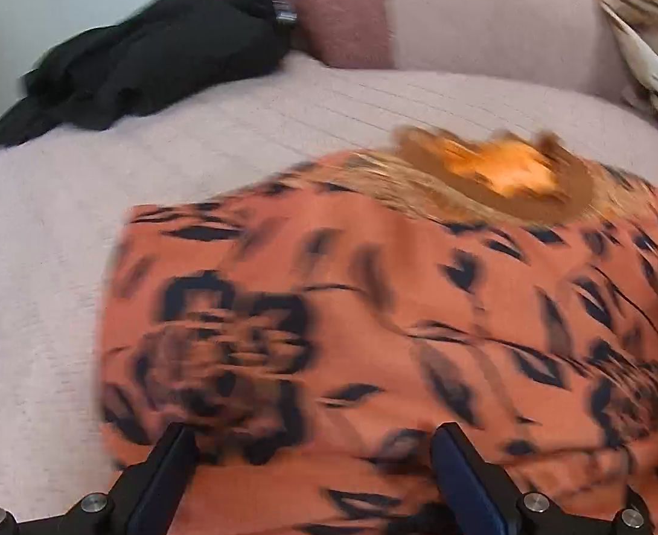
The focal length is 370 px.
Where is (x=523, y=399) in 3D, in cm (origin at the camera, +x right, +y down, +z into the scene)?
(6.6, 4.1, 10.6)

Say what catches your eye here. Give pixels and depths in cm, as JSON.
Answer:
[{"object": "pale pink bed", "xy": [9, 307], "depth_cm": 15.0}]

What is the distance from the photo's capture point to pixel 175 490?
79 millimetres

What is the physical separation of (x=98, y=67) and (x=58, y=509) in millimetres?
313

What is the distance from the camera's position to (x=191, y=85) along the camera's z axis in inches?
11.14

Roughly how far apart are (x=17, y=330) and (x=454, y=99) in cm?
32.4

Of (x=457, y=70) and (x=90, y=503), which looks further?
(x=457, y=70)

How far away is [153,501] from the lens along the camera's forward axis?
6.6 centimetres

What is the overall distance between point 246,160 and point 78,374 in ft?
0.472

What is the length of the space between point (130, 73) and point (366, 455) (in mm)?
315

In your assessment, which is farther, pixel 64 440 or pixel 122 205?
pixel 122 205

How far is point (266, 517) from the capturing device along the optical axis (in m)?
0.085

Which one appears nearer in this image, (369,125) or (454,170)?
(454,170)

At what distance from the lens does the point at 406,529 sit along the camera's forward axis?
0.081 m

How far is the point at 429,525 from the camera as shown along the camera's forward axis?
0.081m

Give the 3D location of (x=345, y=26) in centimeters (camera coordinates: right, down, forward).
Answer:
(2.0, -25.3, 32.7)

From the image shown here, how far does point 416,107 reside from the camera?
0.800ft

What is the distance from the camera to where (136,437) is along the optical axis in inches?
4.16
